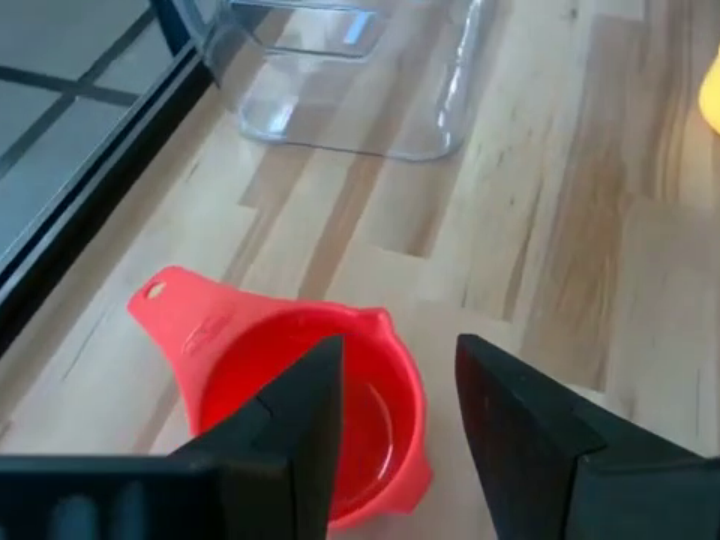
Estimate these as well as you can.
- Which one is closer to the lens, the point at (570, 398) or the basket located at (330, 90), in this image? Tell me briefly.
- The point at (570, 398) is in front.
- Say which is more distant from the camera: the point at (131, 369) or the point at (98, 129). Tell me briefly.
- I think the point at (98, 129).
- So which is further, the point at (402, 42) or the point at (468, 186)? Tell me briefly.
- My answer is the point at (402, 42).
